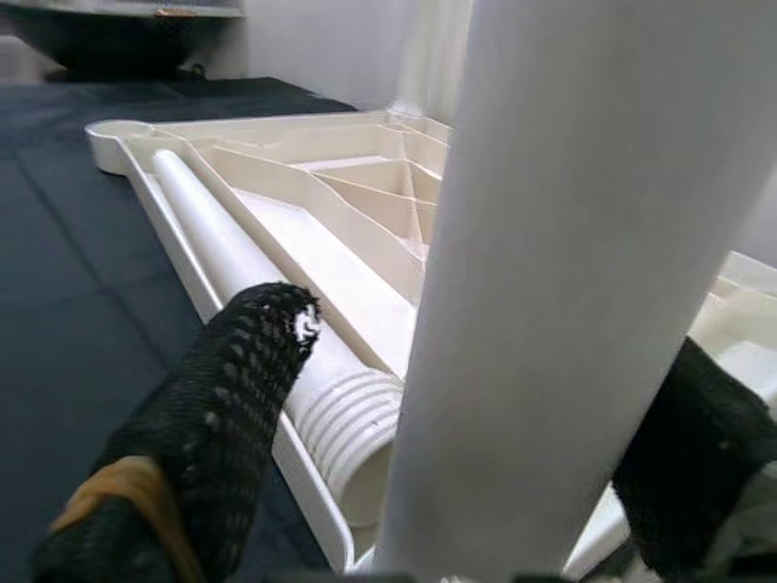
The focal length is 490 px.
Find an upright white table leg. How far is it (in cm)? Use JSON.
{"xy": [571, 242], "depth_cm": 5.5}
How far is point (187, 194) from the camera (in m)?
0.330
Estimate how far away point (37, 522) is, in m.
0.166
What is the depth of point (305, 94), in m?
0.803
